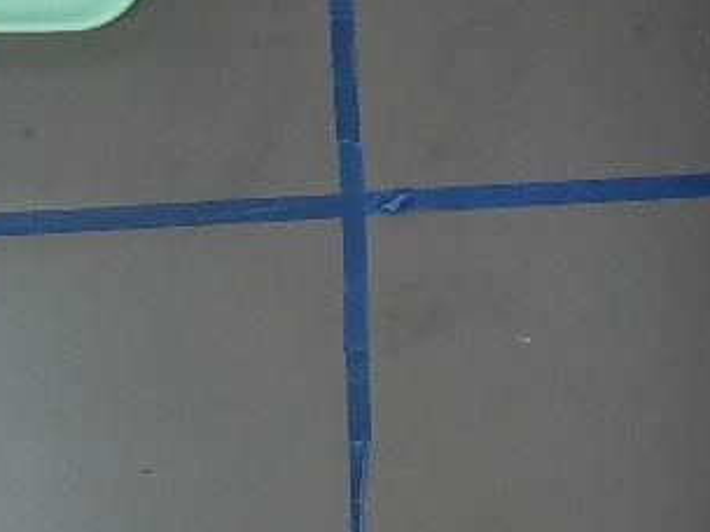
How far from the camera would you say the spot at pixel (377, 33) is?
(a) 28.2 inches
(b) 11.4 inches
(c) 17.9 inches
(c)

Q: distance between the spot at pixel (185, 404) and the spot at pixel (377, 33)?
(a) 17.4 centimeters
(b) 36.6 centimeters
(a)

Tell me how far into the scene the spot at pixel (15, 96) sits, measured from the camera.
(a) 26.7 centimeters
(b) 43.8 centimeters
(b)

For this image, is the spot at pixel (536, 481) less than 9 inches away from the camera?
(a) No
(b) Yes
(a)

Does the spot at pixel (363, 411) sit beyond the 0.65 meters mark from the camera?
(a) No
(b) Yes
(a)

